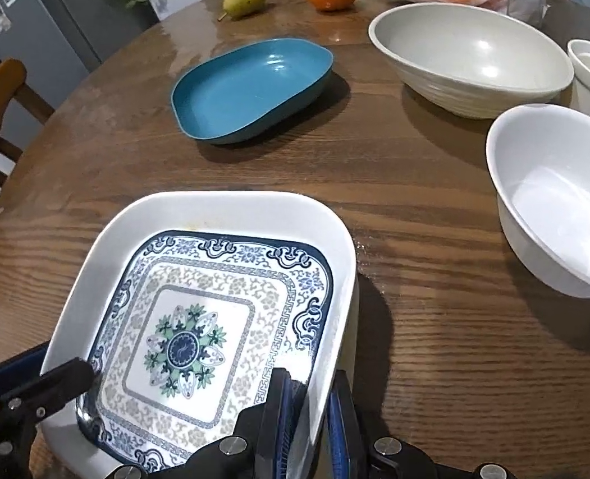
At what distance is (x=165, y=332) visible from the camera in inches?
6.02

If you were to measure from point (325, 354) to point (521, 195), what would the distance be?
147mm

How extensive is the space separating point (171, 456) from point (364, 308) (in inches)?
4.47

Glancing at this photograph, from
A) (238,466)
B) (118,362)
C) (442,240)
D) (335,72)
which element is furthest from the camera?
(335,72)

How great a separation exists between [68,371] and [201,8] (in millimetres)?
631

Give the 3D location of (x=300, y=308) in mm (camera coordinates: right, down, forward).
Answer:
(2, 29, 142)

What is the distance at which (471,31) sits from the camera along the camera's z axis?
0.727 feet

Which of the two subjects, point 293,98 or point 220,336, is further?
point 293,98

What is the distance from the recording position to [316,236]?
0.506ft

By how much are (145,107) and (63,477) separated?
1.136 ft

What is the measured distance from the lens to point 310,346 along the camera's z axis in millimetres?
133

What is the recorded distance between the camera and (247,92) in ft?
0.93

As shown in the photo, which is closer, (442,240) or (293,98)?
(442,240)

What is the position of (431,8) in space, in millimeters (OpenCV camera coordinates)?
(107, -195, 222)

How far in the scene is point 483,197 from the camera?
0.592 ft

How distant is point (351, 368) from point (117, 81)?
0.49m

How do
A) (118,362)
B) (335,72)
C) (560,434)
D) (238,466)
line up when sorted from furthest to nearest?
(335,72)
(118,362)
(560,434)
(238,466)

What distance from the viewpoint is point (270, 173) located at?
0.739 feet

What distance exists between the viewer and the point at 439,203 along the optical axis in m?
0.18

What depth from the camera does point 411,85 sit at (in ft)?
0.66

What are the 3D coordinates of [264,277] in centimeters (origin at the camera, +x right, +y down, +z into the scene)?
(-1.4, 1.7, 15.5)

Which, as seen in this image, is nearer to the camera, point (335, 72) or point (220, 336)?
point (220, 336)
